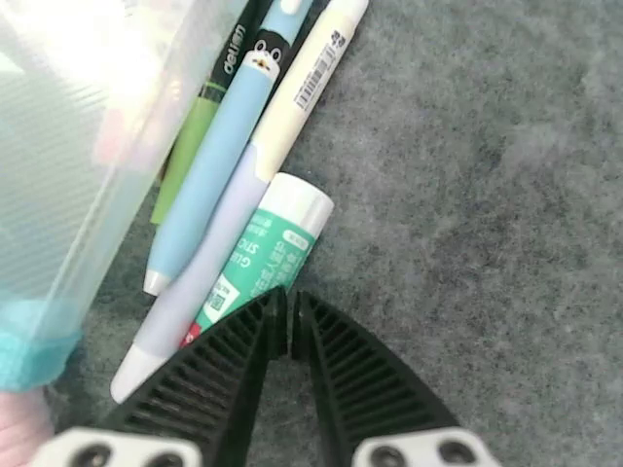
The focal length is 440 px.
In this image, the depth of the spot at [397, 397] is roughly 9.0 cm.
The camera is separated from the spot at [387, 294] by 14.1 cm.
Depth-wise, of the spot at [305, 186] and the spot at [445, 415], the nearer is the spot at [445, 415].
